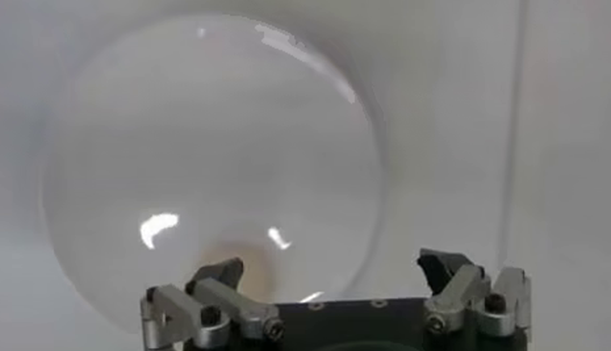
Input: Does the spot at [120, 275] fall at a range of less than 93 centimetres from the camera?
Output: Yes.
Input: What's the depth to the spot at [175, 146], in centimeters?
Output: 41.8
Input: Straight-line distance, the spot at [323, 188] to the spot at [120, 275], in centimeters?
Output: 21.6
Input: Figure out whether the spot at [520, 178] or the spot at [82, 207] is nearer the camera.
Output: spot at [82, 207]
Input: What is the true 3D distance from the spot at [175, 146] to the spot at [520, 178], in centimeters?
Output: 39.4
